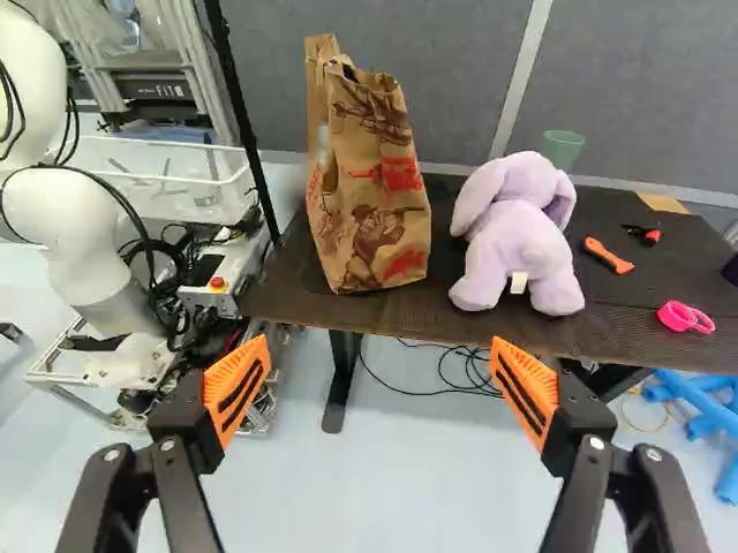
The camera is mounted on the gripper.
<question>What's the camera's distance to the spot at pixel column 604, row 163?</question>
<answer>It's about 85 cm away.</answer>
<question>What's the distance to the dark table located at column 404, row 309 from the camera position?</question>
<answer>Approximately 50 cm.</answer>
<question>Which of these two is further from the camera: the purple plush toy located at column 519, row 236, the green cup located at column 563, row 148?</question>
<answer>Looks like the green cup.</answer>
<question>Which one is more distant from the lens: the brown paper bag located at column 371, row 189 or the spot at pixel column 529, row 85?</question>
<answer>I'd go with the spot at pixel column 529, row 85.</answer>
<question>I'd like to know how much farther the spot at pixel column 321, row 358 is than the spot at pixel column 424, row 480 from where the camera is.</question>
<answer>by 26 cm</answer>
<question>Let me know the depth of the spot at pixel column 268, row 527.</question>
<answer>Roughly 76 cm from the viewpoint.</answer>
